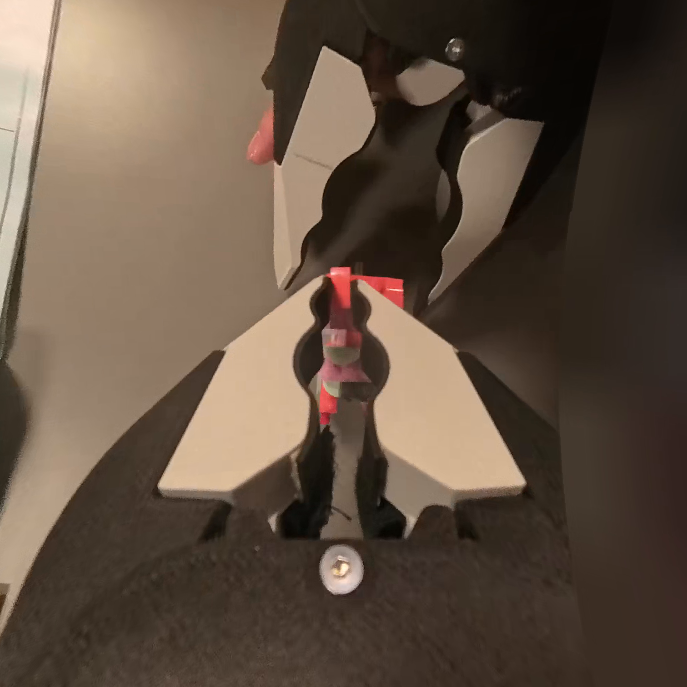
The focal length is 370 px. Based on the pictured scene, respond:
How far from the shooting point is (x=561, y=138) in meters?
0.123

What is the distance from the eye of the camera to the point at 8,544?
18.2cm

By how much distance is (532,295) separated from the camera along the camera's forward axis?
0.722 feet

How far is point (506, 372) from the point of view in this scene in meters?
0.223

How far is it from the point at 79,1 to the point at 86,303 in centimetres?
13.6

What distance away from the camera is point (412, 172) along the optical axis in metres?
0.196

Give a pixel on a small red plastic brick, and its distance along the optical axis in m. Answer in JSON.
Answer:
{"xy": [342, 284], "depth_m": 0.148}

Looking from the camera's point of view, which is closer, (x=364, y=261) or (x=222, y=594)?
(x=222, y=594)

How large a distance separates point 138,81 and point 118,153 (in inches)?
1.39

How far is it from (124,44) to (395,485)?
21.9 centimetres

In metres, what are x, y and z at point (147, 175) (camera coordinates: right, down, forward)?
(-0.094, -0.082, 0.171)

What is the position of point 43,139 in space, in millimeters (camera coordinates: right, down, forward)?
(-135, -93, 161)

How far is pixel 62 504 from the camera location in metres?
0.184

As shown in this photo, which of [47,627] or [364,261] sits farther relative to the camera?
[364,261]

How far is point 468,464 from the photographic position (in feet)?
0.228

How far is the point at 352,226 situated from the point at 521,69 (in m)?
0.102

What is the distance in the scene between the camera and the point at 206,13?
166 millimetres

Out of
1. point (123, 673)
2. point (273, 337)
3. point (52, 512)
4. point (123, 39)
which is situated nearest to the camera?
point (123, 673)
